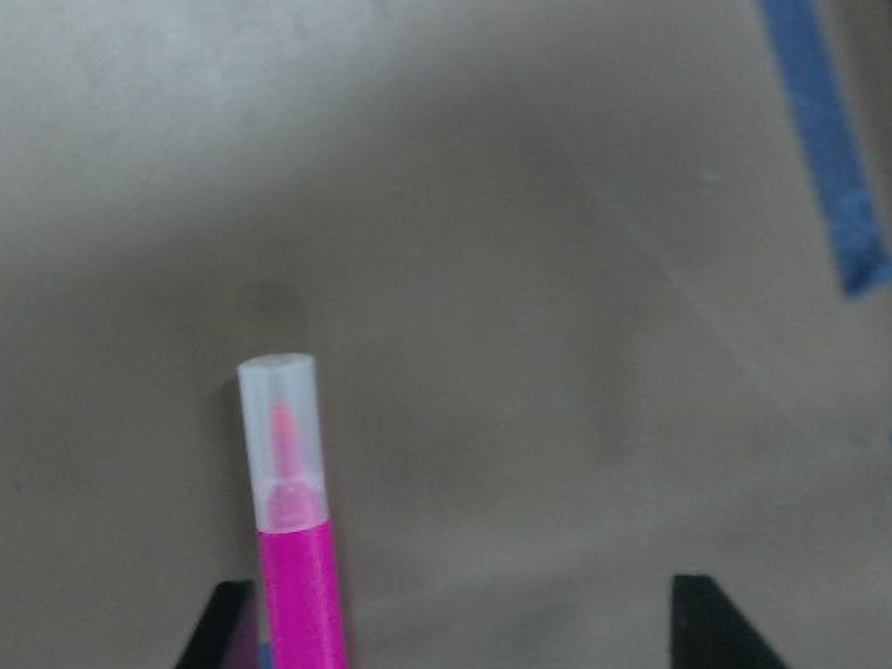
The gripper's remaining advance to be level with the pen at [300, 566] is 3.1 cm.
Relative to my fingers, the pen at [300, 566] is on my left.
